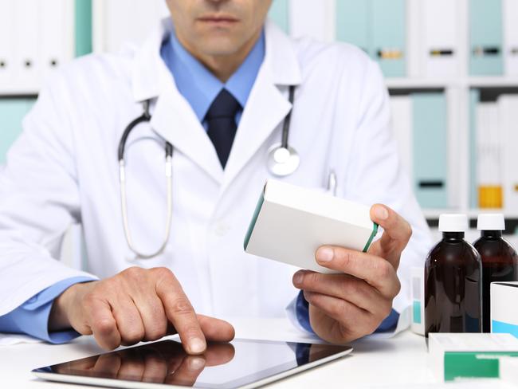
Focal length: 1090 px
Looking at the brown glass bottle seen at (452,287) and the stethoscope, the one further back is the stethoscope.
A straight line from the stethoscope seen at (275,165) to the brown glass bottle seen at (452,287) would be 0.5 m long.
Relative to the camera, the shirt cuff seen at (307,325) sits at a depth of 1.4 m.
